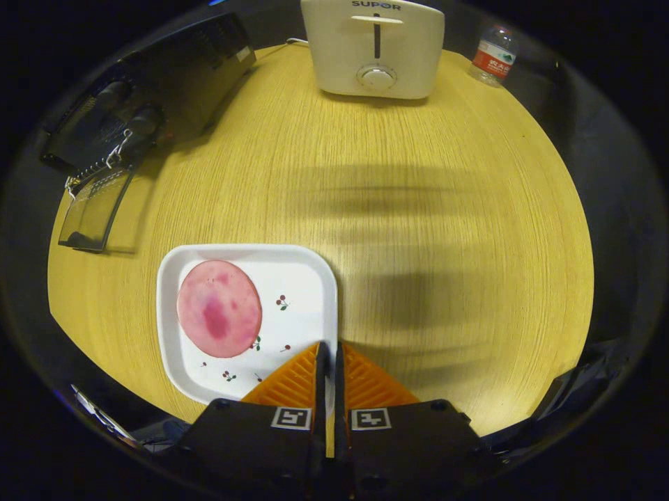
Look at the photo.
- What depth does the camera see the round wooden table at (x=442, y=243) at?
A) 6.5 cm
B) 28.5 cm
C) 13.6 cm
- C
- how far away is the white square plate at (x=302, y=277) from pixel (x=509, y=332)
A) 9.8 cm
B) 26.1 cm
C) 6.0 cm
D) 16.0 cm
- D
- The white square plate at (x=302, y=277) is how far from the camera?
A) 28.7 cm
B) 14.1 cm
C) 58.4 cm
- B
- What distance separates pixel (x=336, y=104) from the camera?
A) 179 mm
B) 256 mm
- A
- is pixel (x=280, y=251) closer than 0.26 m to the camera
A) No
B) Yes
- B
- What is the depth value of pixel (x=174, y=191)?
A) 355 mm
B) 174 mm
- B
